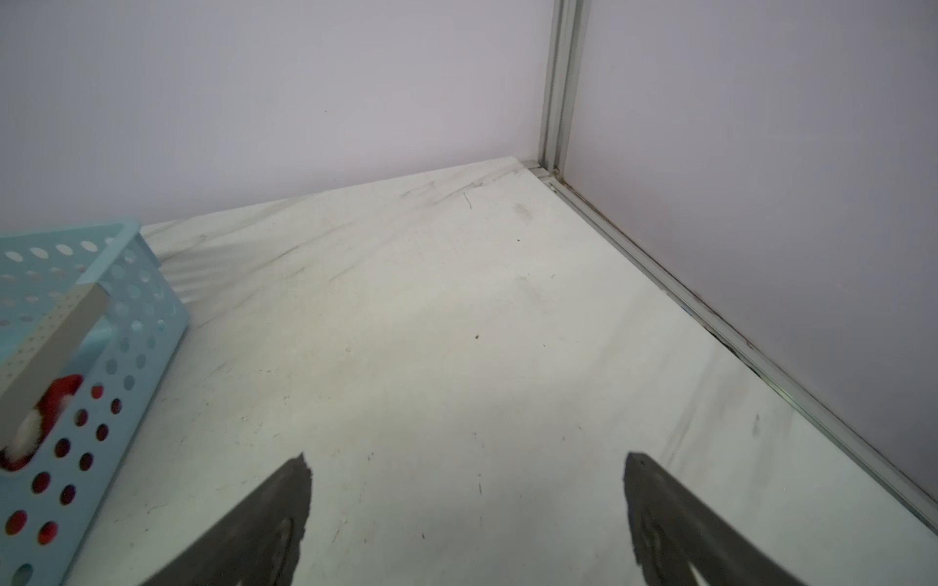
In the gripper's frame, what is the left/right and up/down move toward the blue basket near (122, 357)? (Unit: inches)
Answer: 8.0 inches to the left / 1.3 inches down.
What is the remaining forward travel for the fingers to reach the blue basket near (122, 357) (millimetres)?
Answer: Approximately 93 millimetres.
